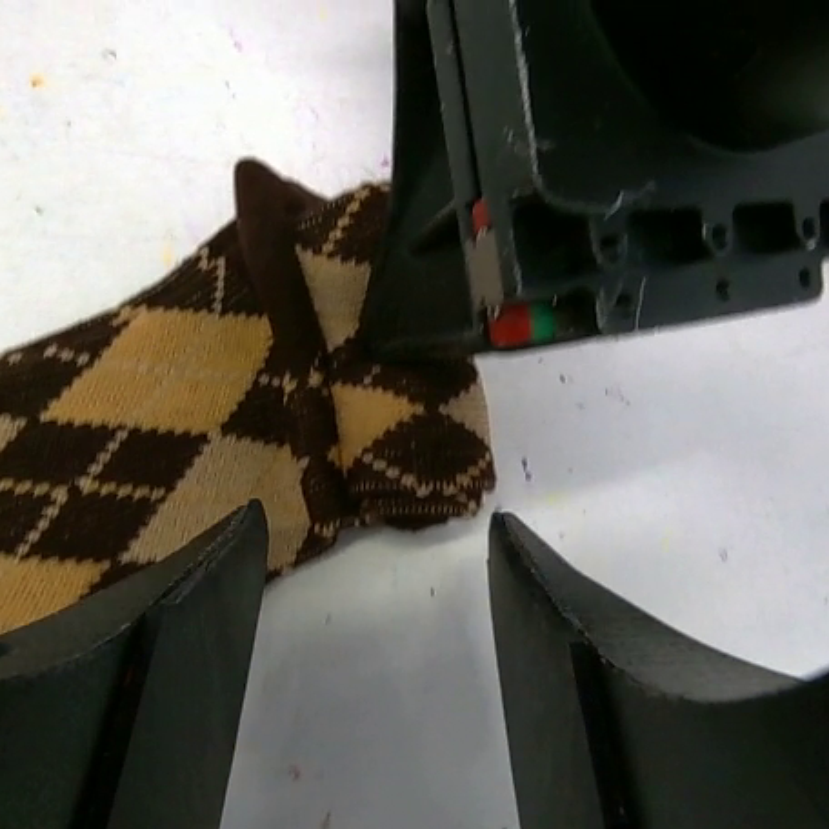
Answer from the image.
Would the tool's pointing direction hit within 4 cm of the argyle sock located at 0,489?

nope

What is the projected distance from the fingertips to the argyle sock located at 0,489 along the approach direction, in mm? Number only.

8

